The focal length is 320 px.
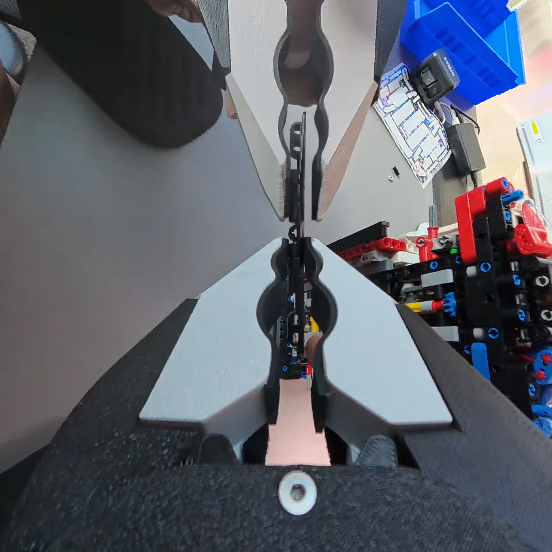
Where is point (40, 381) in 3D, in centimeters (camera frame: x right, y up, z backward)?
(-18.3, -8.2, -26.7)

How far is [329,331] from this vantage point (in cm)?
8.9

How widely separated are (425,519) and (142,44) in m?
0.423

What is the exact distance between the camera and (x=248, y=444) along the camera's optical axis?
33.1 cm

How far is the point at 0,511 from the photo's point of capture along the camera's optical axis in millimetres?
231

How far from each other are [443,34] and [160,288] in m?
0.669

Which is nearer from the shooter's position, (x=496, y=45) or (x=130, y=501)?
(x=130, y=501)

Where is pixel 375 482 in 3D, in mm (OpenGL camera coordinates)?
(16, -33, -50)

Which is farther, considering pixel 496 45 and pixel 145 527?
pixel 496 45

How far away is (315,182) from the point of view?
0.139 metres

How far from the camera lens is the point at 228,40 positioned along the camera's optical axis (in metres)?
0.132

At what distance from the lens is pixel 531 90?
289.3cm

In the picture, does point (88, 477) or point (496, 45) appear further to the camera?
point (496, 45)

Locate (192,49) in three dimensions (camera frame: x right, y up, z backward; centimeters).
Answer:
(-9.1, 25.3, -35.9)

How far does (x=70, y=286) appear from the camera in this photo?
0.286 meters

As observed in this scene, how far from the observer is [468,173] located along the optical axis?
617 millimetres

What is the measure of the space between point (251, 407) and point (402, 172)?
1.840ft

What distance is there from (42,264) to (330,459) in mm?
355

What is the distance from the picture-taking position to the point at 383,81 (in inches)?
21.48

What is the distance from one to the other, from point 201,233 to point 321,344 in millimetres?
288

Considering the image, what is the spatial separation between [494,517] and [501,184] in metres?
0.152
